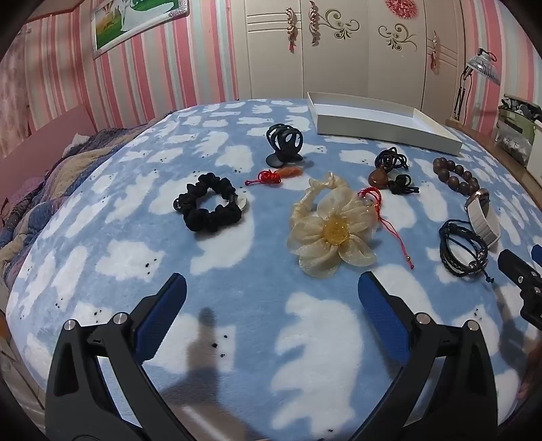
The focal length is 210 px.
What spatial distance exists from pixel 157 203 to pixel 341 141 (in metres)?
0.28

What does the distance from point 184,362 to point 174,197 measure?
16.8cm

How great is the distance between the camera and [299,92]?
1.10 m

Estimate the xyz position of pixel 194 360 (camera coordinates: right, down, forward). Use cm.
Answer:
(-4.5, 8.5, 9.6)

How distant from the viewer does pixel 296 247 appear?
0.14 metres

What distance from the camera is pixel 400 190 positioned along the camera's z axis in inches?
7.98

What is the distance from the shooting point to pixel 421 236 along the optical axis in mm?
157

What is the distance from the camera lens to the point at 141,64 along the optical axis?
140.7 centimetres

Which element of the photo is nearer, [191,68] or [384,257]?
[384,257]

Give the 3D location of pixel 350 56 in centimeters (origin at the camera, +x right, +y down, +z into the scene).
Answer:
(46.5, -93.9, 89.2)

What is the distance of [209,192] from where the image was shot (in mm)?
213

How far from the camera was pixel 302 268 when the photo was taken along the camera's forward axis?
0.465 ft

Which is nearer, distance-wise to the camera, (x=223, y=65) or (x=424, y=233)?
(x=424, y=233)

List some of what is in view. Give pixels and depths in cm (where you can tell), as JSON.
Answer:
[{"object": "cream flower hair tie", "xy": [330, 234]}, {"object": "folded quilt", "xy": [41, 190]}, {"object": "red knot charm", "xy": [268, 177], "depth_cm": 21.8}, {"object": "black scrunchie", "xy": [208, 207]}]

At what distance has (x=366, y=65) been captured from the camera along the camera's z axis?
911 mm

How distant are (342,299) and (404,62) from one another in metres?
1.45

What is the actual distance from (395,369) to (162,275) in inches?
6.89

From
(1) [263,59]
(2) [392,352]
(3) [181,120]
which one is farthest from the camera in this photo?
(1) [263,59]
